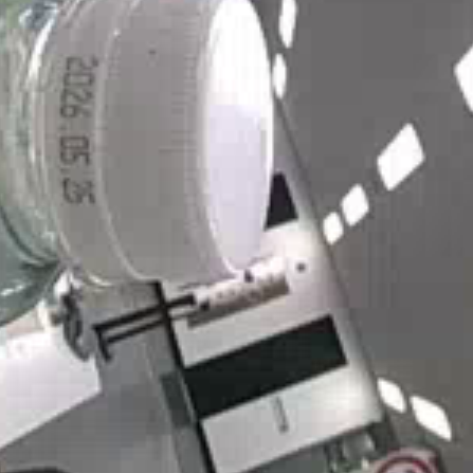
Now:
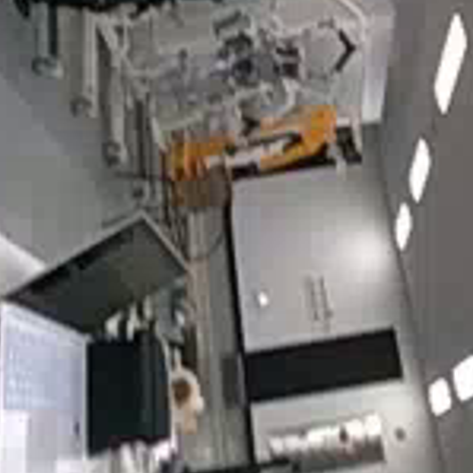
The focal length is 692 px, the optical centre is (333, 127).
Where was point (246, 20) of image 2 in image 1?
out of view
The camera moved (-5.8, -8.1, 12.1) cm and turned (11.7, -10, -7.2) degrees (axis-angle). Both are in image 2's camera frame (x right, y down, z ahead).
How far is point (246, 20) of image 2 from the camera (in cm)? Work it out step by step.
Same point in image 1: out of view, so can't triangulate
Estimated depth ≈ 478.5 cm
